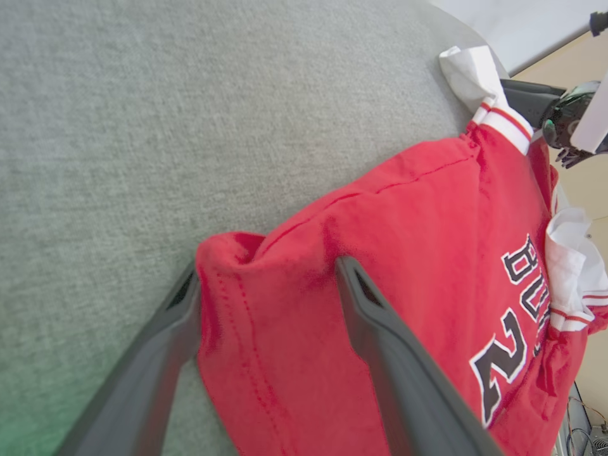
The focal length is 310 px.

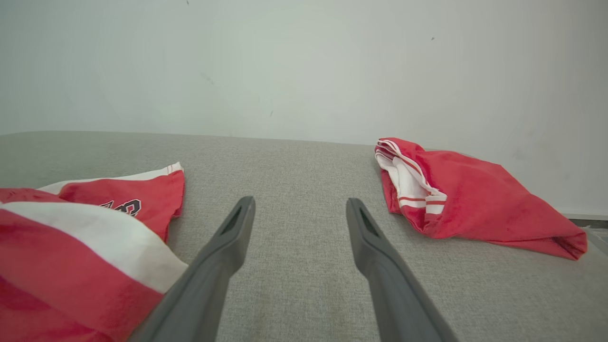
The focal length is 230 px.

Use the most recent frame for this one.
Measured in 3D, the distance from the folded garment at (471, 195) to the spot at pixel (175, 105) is 68 cm.
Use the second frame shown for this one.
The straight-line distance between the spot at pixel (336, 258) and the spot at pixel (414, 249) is 8 cm.
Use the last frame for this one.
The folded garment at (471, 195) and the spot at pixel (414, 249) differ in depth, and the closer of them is the spot at pixel (414, 249).
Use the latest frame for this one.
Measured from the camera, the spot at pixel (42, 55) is 59 cm away.
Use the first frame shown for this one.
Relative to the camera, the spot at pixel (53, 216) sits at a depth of 7 cm.
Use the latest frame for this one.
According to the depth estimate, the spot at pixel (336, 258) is 20 cm from the camera.
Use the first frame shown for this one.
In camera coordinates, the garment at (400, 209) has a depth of 14 cm.
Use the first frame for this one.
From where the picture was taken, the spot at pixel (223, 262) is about 9 cm away.
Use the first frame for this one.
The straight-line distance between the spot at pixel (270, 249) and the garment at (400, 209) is 6 cm.
